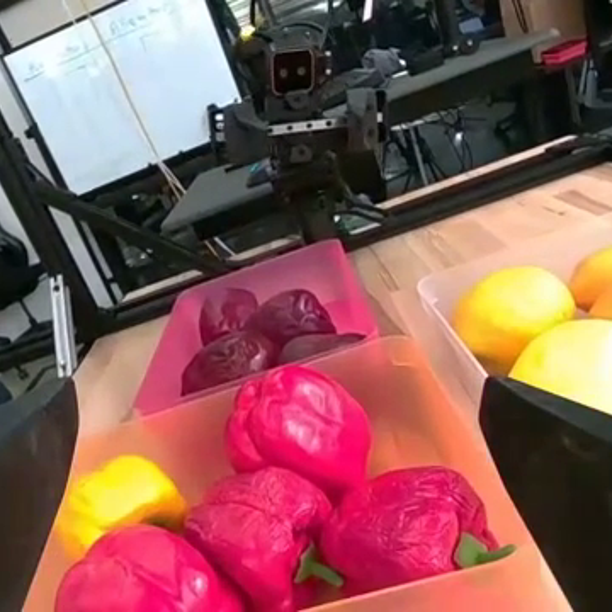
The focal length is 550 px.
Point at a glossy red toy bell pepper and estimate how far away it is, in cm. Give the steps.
Location: (259, 515)
Endpoints: (231, 577), (322, 493)
Size in the image = √((322 - 231)² + (577 - 493)²) = 124 px
Actual size ≈ 6.0 cm
Depth = focal length · actual size / size in the image = 550 · 6.0 / 124 = 26.6 cm
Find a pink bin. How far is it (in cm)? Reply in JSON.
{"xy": [313, 269], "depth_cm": 57.6}
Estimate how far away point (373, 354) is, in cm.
36.7
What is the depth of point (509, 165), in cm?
76.5
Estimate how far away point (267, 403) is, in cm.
31.5
